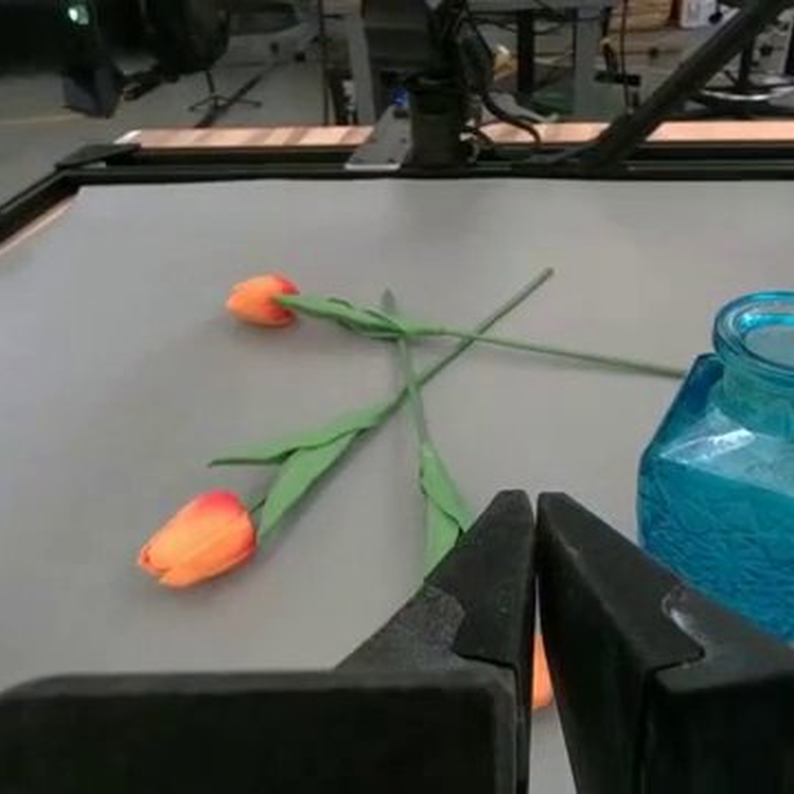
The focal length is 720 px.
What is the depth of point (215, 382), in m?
0.422
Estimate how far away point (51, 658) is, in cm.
28.2
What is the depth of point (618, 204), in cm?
58.7
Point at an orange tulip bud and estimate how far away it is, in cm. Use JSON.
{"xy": [201, 543], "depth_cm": 29.0}
